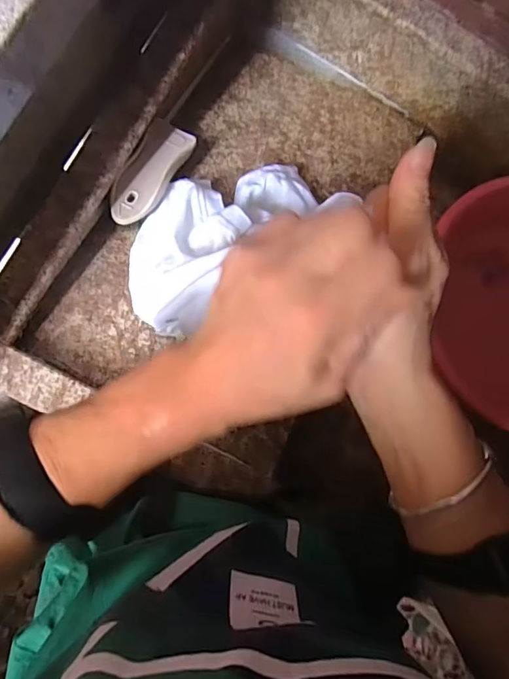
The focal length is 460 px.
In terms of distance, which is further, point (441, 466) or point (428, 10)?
point (428, 10)

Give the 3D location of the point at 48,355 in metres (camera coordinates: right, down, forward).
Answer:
(-0.204, 0.016, 0.460)

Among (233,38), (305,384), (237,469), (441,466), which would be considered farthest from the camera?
(233,38)

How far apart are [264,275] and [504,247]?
63.6 centimetres

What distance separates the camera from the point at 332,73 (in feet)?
2.16

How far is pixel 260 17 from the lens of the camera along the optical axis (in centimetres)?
61.4

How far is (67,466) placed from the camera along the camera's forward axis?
8.56 inches

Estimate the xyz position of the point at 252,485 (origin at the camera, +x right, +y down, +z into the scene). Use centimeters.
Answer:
(-0.2, 14.6, 46.2)

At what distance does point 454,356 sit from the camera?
28.36 inches

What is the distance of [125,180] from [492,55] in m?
0.45

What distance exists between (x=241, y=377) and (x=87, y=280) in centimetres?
34.7

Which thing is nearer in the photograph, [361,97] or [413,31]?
[413,31]

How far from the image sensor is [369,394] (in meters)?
0.23

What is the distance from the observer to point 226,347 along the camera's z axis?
203mm

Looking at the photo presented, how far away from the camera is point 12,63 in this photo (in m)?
0.31

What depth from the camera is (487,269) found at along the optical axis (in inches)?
27.18

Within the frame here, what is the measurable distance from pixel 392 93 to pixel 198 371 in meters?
0.61

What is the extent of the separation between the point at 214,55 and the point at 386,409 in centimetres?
57.6

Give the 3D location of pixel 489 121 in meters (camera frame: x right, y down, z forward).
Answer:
(0.314, -0.290, 0.617)

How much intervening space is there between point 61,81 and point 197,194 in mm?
173

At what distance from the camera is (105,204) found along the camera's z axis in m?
0.50

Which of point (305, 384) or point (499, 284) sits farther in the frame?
point (499, 284)

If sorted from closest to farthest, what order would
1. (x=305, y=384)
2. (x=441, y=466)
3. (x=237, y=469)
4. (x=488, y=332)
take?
(x=305, y=384)
(x=441, y=466)
(x=237, y=469)
(x=488, y=332)
